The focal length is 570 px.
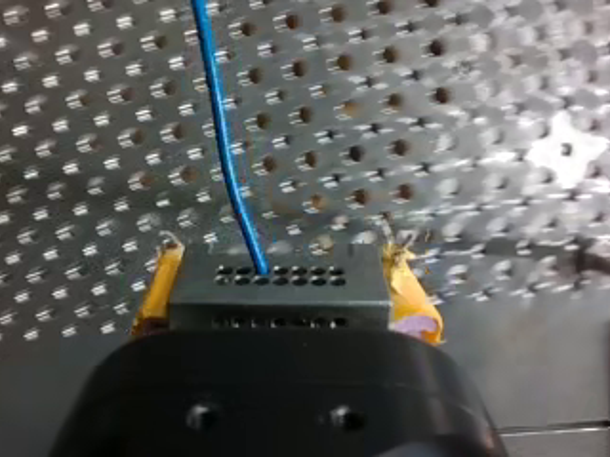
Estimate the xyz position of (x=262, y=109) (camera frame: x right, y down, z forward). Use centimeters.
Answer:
(-2.1, -5.7, 27.7)

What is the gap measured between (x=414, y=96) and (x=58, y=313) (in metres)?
0.21

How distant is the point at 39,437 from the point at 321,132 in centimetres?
22.9

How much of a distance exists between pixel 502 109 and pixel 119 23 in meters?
0.18

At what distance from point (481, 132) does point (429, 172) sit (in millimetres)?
29

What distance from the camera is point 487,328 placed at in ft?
0.94

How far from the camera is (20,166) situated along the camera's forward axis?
0.29 m

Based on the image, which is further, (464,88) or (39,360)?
(39,360)

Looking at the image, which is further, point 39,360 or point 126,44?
point 39,360

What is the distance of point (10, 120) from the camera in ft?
0.94

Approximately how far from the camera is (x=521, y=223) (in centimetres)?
27.9

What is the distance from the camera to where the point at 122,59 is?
0.28 metres

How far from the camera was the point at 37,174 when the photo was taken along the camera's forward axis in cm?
29.0

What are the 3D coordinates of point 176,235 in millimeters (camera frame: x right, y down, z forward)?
(-66, 3, 290)

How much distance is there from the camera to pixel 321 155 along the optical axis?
0.918 ft

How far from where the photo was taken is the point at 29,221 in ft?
0.97

